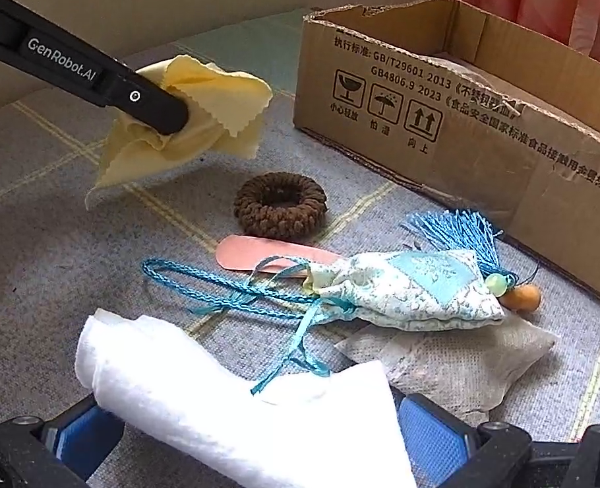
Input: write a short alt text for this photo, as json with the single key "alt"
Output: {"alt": "a robot arm holding a yellow cloth over a table with small fabric items and a cardboard box"}
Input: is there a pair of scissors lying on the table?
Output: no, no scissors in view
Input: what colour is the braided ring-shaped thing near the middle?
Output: it's dark brown.
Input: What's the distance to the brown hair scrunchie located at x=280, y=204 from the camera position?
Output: about 9.8 inches
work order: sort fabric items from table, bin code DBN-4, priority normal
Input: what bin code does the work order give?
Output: DBN-4
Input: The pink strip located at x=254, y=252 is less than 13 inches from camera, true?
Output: yes
